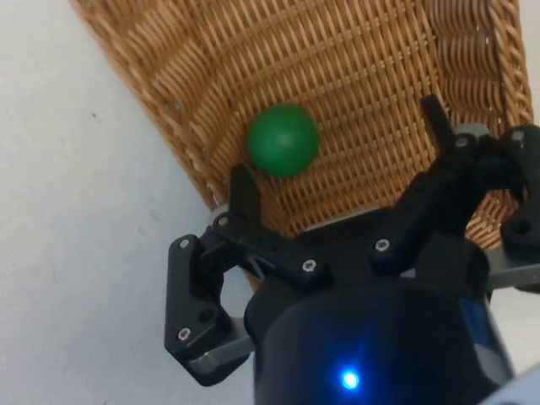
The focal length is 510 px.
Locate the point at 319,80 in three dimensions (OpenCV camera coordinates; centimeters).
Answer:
(3.0, -8.2, 32.1)

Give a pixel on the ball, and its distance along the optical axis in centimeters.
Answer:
(283, 140), 30.9 centimeters

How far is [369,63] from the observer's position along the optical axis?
0.317 metres

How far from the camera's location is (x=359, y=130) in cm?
34.2

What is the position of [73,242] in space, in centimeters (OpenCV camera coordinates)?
(-14.9, 2.3, 39.0)

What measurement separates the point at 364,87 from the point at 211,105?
0.321 feet

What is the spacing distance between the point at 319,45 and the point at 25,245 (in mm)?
260

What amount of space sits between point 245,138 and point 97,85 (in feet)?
0.317

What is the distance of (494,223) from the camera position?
359mm

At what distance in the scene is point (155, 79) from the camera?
271 millimetres

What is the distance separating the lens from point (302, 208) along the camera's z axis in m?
0.374

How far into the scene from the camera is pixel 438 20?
0.299 m

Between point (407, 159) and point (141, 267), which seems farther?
point (141, 267)

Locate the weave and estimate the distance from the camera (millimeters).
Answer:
(371,76), 321 millimeters

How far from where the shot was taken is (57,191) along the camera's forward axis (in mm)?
363

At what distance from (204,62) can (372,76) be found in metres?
0.104

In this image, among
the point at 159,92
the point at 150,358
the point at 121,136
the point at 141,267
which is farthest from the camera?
the point at 150,358

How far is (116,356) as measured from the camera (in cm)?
47.0

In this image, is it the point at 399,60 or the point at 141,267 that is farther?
the point at 141,267
